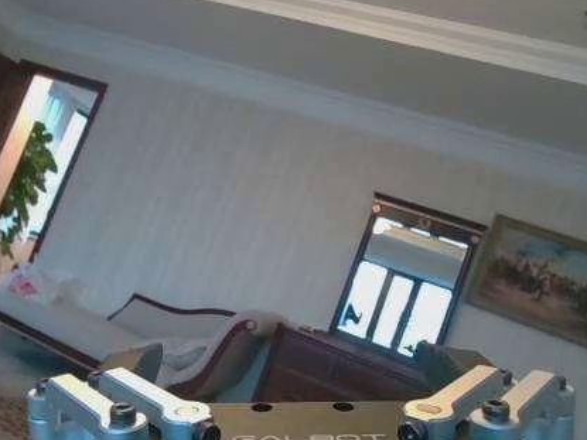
Question: what depth is the point at column 405, row 386 at
Measure in m.
Answer: 3.4 m

Question: Can you tell if the point at column 586, row 221 is closer to the camera than the point at column 61, row 30? (Y/N)
Answer: Y

Question: Tell me how far into the scene the point at column 204, row 228 sits, measured from the camera. Measure in m.
Answer: 4.5 m

Question: Estimate how far from the lens the point at column 105, row 180 is. Measure in m.
Answer: 4.7 m

Question: Checking: how far is the point at column 28, row 129 from my camera right now (m)?
Answer: 5.3 m

Question: How long would a straight line from the point at column 586, row 221 to the point at column 61, row 30 be (m)?
Answer: 4.7 m

Question: How far does the camera sit from the point at column 194, row 200 (m)?
Answer: 4.5 m

Question: distance from the point at column 204, row 228 to the point at column 28, row 129 (m)?
Answer: 2.3 m

